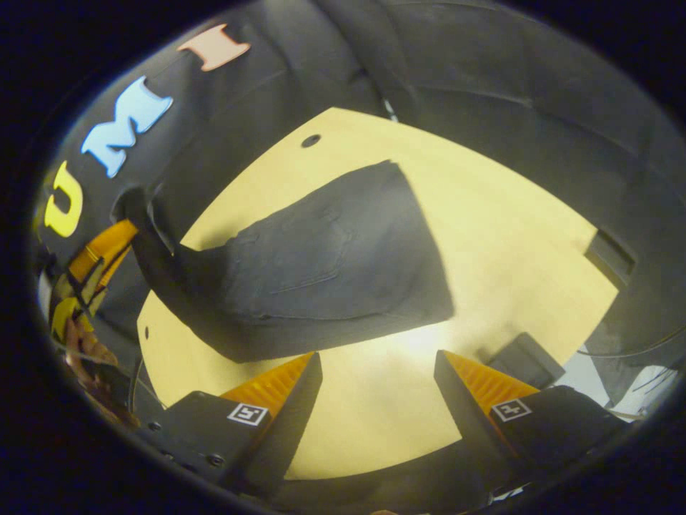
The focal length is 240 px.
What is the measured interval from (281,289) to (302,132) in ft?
1.659

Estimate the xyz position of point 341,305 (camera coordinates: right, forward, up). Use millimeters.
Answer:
(-2, 256, -62)

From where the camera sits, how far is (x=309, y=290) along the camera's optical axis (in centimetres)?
28.1

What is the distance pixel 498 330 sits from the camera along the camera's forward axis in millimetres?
186

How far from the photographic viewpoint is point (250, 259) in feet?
1.152

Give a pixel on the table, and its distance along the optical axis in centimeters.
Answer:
(411, 344), 21.8 centimeters

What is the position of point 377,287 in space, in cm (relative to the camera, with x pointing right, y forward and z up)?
(3.8, 25.0, -3.7)

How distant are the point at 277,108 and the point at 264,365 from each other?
0.779 m

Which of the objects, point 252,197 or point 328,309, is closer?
point 328,309

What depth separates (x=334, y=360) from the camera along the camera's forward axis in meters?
0.243

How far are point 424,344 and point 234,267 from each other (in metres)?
0.315

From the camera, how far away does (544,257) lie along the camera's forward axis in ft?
0.630

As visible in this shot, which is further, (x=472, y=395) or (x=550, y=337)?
(x=550, y=337)

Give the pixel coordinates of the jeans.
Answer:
[318,265]

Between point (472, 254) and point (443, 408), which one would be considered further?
point (472, 254)

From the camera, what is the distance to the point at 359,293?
0.255 meters

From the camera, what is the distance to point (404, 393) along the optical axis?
196mm

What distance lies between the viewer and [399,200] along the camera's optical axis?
29.1 centimetres

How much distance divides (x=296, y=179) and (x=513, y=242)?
0.398 meters
